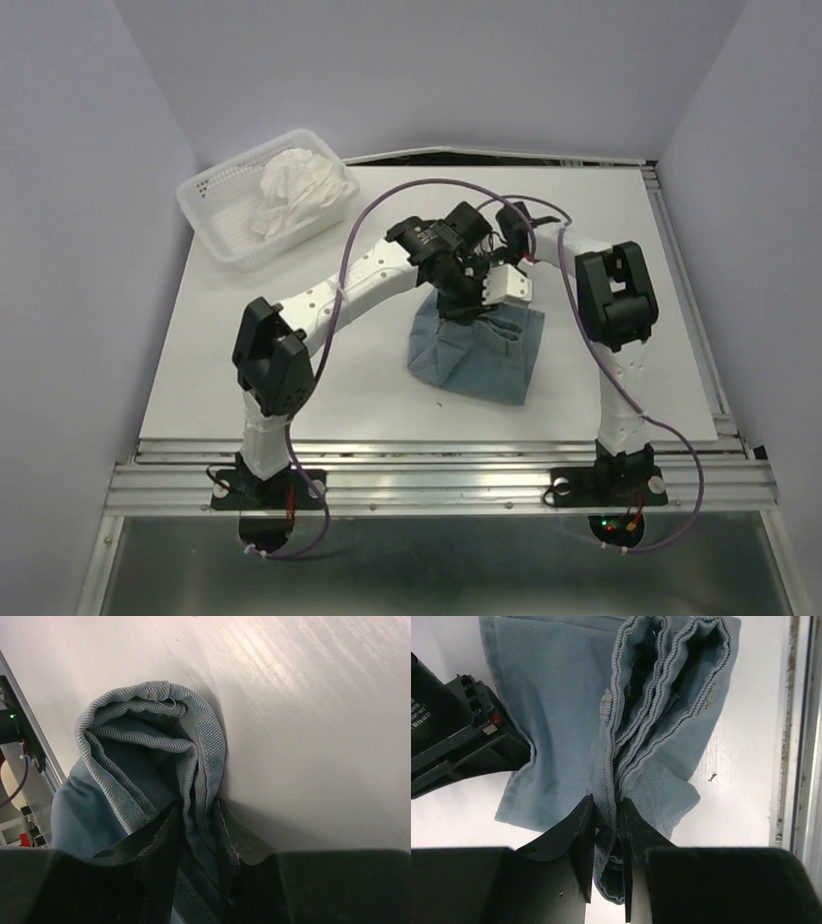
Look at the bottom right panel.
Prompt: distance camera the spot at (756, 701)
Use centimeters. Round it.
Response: 27 centimeters

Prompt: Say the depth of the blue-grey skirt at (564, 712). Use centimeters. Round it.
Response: 27 centimeters

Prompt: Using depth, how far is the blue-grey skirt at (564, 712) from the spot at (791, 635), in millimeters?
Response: 242 millimeters

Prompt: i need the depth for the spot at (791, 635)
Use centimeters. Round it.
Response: 25 centimeters

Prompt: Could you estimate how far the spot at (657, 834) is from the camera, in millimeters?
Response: 89 millimeters

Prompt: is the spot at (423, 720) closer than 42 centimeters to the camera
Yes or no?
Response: yes

